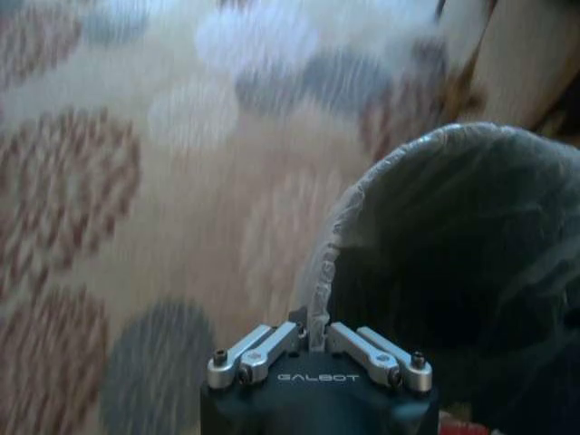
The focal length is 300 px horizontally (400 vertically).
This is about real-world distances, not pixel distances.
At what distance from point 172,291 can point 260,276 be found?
0.194m

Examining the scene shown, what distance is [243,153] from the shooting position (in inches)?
28.58

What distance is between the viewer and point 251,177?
2.312 feet

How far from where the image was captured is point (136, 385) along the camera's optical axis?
562 mm

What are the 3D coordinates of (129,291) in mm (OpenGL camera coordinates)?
(-356, -119, -630)

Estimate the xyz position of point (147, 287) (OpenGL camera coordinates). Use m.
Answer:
(-0.319, -0.114, -0.635)

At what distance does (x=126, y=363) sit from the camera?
578mm

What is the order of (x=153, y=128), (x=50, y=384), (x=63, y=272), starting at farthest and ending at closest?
(x=153, y=128) > (x=63, y=272) > (x=50, y=384)

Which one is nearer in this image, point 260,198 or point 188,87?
point 260,198

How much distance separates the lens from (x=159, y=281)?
0.642 m

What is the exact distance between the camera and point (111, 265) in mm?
640

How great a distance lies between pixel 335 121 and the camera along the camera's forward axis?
0.755m

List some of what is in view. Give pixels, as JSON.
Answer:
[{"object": "translucent-lined round trash bin", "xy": [452, 273]}]

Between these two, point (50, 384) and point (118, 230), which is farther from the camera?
point (118, 230)

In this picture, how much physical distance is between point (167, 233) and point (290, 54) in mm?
505

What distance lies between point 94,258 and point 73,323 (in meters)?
0.107

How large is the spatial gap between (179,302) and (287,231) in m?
0.261

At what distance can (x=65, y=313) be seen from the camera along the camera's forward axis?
1.936 feet
